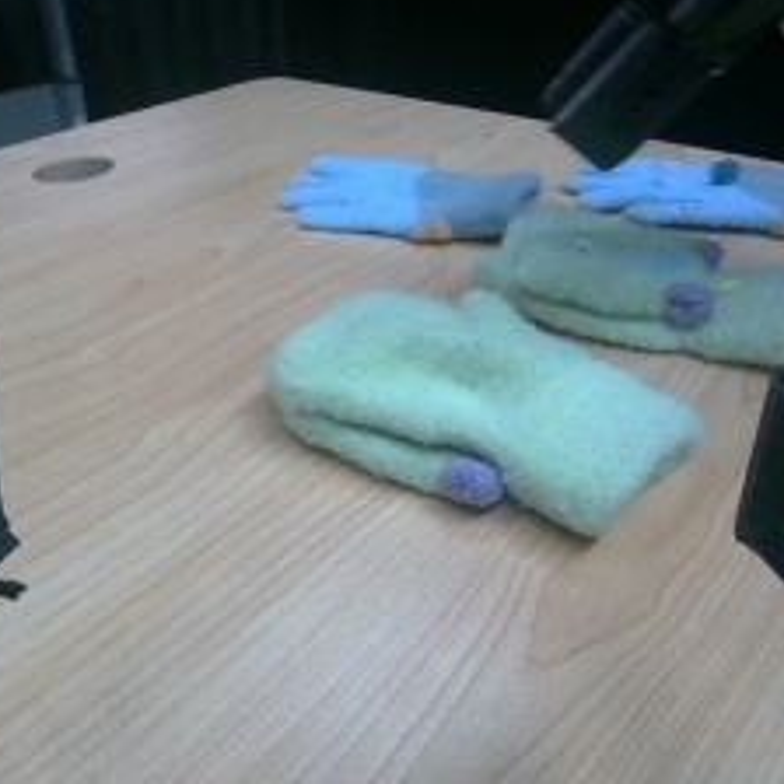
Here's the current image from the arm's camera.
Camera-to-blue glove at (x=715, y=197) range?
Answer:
Its depth is about 35.4 cm.
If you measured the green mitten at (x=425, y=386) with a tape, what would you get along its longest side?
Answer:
About 10.3 cm, I think.
